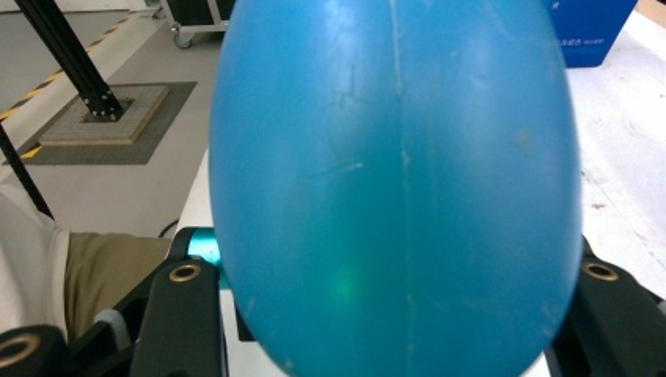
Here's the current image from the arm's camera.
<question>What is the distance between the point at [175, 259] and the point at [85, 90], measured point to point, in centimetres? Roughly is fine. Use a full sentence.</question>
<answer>Going straight from the point at [175, 259] to the point at [85, 90] covers 153 cm.</answer>
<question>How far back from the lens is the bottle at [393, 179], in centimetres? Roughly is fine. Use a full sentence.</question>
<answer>Along the camera's viewing axis, the bottle at [393, 179] is 5 cm out.</answer>
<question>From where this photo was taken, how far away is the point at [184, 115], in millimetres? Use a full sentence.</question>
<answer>The range from the camera to the point at [184, 115] is 1398 mm.</answer>
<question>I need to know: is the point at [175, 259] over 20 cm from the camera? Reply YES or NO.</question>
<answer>NO</answer>
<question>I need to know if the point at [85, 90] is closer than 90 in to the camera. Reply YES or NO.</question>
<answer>YES</answer>
